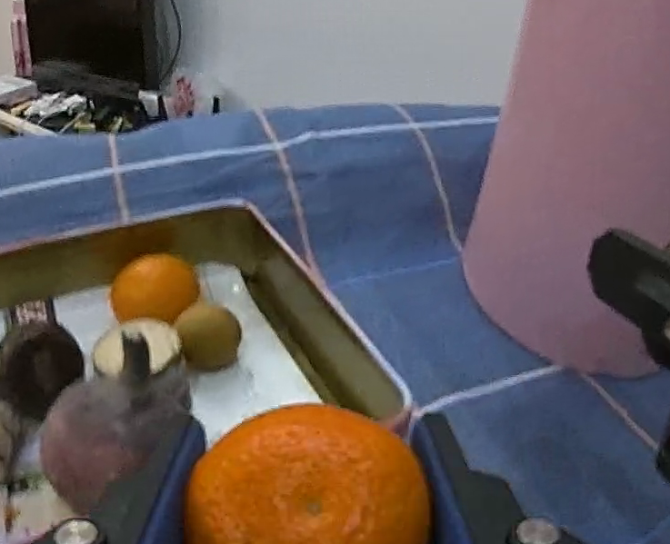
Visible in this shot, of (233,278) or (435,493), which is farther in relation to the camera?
(233,278)

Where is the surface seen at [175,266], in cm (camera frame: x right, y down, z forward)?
(-6.8, -0.3, 23.2)

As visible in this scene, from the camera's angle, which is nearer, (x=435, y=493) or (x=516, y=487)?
(x=435, y=493)

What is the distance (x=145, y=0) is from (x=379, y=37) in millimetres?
678

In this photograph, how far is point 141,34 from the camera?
136.8cm

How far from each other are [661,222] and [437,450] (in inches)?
6.18

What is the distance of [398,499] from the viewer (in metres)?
0.089

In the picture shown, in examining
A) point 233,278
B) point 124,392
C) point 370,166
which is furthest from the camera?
point 370,166

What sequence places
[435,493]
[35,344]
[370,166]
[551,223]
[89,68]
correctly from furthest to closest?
[89,68]
[370,166]
[551,223]
[35,344]
[435,493]

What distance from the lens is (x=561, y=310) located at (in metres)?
0.234

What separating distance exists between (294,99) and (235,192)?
1.120m

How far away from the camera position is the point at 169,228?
250mm

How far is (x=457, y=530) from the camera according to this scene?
0.081 m

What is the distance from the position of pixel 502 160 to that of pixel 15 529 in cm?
25.5

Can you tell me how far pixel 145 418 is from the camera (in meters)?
0.147

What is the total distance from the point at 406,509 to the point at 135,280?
169 mm

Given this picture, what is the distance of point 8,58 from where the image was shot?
2279 mm

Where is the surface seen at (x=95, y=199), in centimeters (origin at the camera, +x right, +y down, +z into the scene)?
(-12.3, -3.8, 26.7)

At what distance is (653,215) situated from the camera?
19.6 cm

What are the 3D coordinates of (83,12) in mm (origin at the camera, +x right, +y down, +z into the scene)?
(-778, -826, 1483)

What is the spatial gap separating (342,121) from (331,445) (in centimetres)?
26.2

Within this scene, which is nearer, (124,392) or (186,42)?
(124,392)

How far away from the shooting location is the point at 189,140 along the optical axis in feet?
0.968
